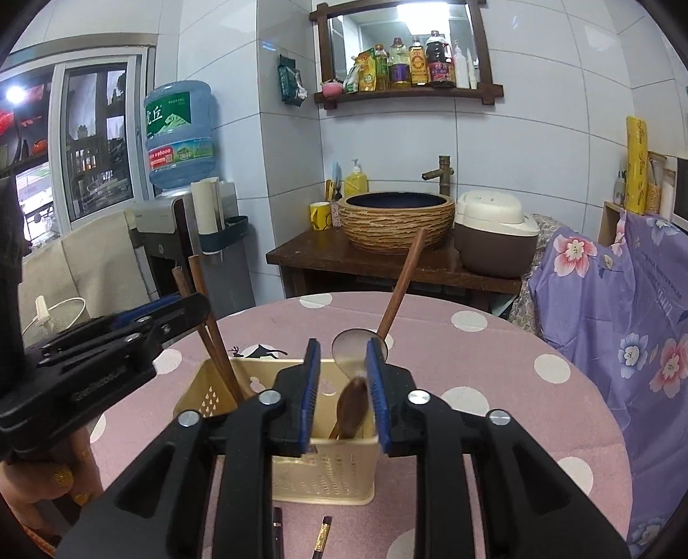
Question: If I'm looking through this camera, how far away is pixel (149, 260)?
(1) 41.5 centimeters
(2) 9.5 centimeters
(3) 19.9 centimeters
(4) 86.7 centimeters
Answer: (4) 86.7 centimeters

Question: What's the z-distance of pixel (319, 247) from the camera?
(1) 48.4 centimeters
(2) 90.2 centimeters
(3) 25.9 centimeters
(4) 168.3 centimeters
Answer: (2) 90.2 centimeters

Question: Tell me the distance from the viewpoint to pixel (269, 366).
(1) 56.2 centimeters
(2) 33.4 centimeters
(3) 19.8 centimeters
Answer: (3) 19.8 centimeters

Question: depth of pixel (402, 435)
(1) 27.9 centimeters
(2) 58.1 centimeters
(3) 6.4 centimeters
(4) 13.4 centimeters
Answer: (3) 6.4 centimeters

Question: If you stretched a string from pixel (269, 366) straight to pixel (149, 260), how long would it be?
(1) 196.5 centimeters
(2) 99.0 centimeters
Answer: (2) 99.0 centimeters

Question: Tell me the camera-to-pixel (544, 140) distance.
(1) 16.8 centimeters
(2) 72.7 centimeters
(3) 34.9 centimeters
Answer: (2) 72.7 centimeters

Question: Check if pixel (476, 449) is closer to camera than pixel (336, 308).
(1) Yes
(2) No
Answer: (1) Yes

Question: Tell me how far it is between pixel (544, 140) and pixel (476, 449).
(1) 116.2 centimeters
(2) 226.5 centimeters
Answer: (1) 116.2 centimeters

